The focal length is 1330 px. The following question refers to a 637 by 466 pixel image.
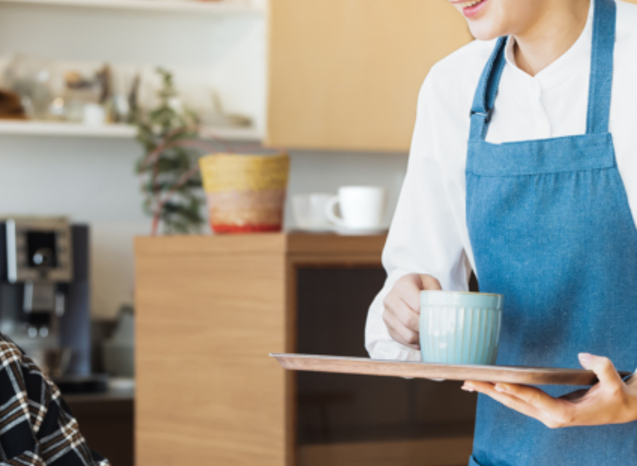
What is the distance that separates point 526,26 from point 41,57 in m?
2.89

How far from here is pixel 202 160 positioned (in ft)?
8.17

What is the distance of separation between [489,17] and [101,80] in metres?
2.83

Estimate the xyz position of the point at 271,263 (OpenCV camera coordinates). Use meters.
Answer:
(-0.08, 0.05, 2.29)

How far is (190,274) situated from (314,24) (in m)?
1.73

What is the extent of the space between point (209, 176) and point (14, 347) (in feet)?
2.97

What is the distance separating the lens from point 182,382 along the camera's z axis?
8.16 ft

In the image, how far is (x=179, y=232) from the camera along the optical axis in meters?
3.59

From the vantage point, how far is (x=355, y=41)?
4063 millimetres

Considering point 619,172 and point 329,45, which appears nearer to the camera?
point 619,172

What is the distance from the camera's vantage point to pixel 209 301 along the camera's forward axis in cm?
242

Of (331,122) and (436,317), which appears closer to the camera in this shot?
(436,317)

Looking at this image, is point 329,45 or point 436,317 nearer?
point 436,317

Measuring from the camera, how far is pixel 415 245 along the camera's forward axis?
1.55 meters

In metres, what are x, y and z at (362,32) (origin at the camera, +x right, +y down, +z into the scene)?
(0.14, -0.61, 4.07)

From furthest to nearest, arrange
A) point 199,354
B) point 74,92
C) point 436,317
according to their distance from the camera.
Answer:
point 74,92 → point 199,354 → point 436,317

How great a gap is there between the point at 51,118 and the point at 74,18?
14.6 inches

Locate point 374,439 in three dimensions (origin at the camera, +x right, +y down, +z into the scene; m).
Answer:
(0.10, 0.37, 2.39)

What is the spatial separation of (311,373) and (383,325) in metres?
0.77

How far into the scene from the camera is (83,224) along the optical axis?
3.62m

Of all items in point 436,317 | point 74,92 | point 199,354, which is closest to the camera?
point 436,317

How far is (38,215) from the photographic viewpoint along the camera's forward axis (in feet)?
12.2

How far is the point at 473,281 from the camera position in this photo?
231cm
